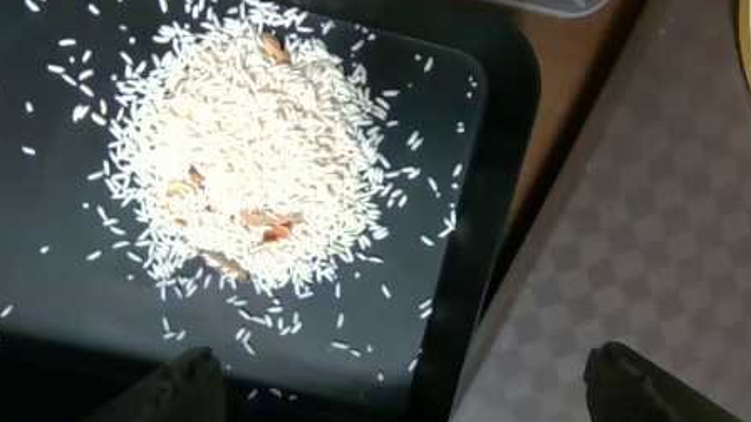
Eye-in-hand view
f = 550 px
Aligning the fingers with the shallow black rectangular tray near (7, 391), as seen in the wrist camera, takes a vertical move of 100 millimetres down.
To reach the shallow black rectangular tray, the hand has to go left.
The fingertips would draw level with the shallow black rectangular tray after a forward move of 88 millimetres.
